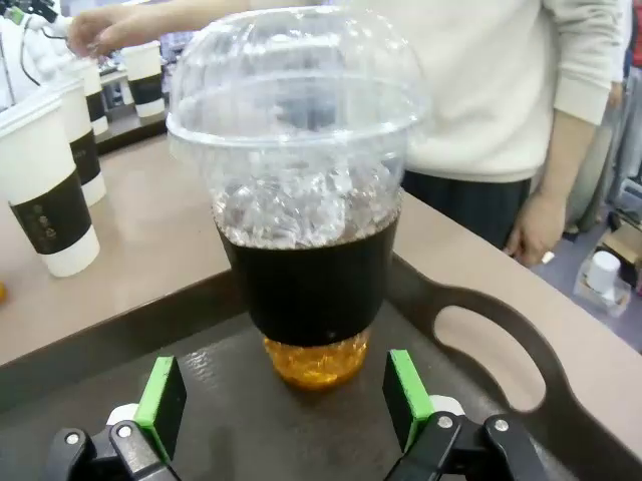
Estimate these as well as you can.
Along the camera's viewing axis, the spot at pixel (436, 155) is 44 cm out.
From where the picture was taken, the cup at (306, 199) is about 10 cm away.
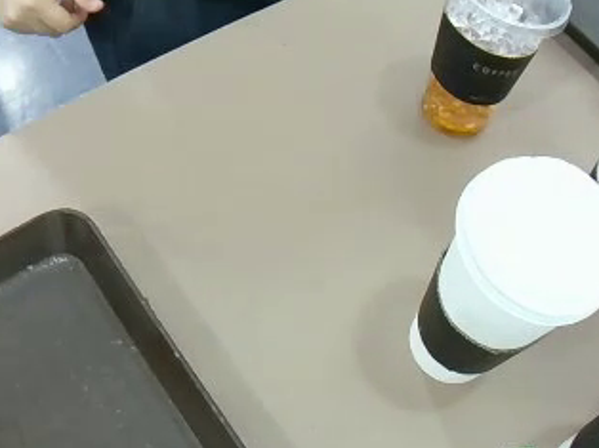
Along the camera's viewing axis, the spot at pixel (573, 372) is 47 cm out.
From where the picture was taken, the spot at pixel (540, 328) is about 34 cm away.
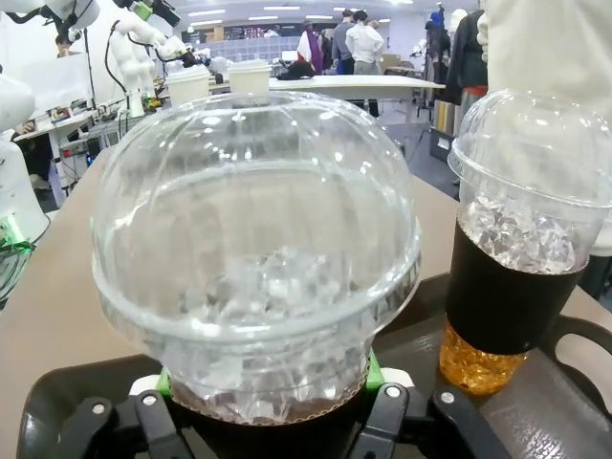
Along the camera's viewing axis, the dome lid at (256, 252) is 8 cm out.
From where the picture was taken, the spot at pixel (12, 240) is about 62 cm away.
